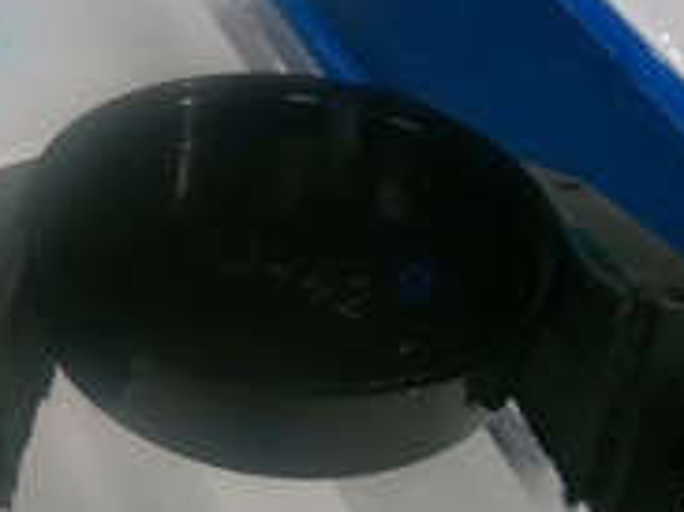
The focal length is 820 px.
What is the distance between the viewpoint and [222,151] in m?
0.119

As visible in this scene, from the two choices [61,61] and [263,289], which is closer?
[263,289]

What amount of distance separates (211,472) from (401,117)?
0.252 ft

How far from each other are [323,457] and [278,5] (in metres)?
0.142

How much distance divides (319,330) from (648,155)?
0.422 feet

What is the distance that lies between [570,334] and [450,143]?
0.034m

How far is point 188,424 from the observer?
2.96 inches

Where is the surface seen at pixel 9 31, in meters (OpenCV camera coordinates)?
(-0.082, -0.055, 0.188)

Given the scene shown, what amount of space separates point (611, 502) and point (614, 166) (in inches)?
4.99

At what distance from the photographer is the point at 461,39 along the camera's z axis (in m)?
0.205

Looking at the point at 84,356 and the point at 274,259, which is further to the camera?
the point at 274,259

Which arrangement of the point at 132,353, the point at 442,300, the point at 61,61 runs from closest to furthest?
the point at 132,353 < the point at 442,300 < the point at 61,61

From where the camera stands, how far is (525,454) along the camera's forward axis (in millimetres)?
172

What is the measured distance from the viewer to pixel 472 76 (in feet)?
0.654

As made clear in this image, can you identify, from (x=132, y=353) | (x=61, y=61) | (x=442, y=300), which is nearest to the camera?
(x=132, y=353)

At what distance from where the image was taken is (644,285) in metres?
0.079

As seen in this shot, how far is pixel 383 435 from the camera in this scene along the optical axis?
76 mm

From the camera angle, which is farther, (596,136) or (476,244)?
(596,136)

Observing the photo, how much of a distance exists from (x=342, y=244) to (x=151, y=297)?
2.8cm

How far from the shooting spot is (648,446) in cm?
8.1

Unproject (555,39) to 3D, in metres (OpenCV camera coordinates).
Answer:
(0.053, -0.055, 0.213)

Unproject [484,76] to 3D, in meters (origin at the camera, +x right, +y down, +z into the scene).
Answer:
(0.033, -0.043, 0.200)

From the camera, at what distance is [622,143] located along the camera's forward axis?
20.1 cm
